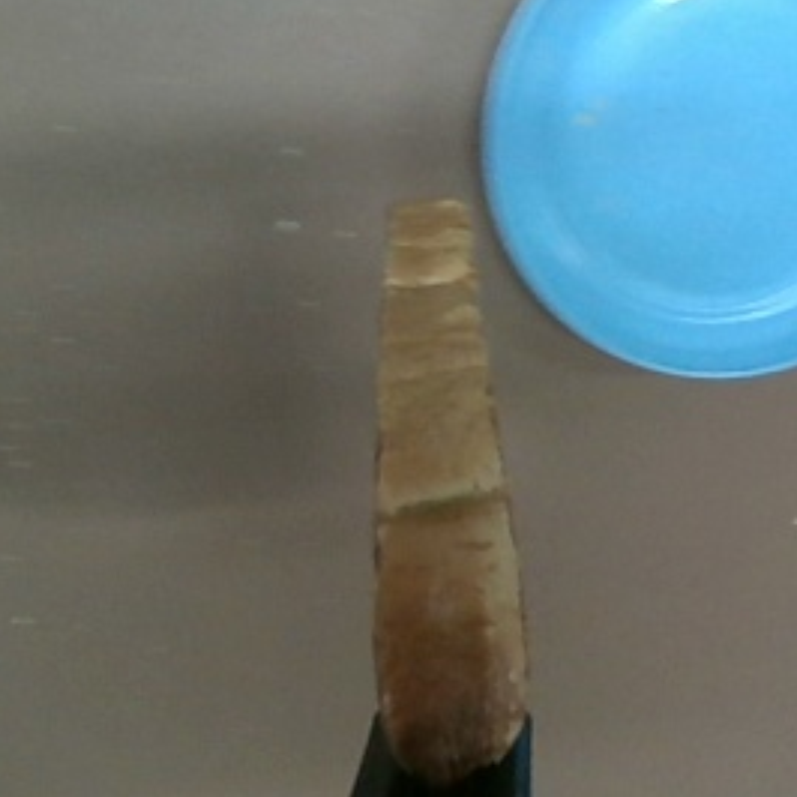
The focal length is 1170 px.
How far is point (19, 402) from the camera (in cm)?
47.7
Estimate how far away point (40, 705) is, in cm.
52.3
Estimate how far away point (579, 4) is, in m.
0.44
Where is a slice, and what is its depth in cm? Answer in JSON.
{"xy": [447, 546], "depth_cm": 13.7}
